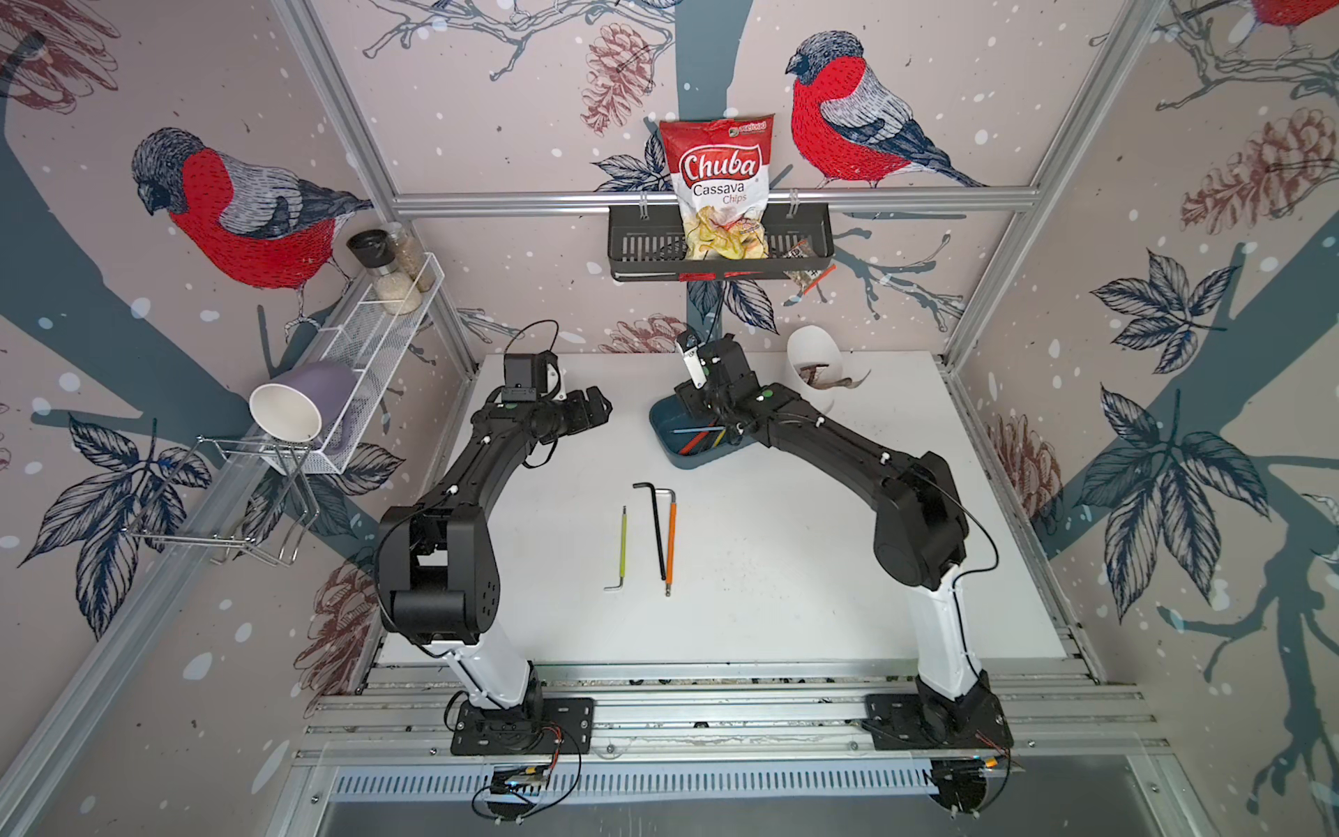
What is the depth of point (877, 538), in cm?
56.6
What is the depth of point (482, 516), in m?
0.488
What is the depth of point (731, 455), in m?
1.056
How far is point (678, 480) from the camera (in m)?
1.028
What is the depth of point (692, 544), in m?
0.933
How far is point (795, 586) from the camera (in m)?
0.887
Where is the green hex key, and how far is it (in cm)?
(625, 521), 96.4 cm
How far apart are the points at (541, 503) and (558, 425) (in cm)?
26.8
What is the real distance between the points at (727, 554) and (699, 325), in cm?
55.1
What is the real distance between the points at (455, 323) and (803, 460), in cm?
89.3
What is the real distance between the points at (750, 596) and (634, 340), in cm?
65.5
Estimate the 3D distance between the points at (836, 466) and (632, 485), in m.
0.513
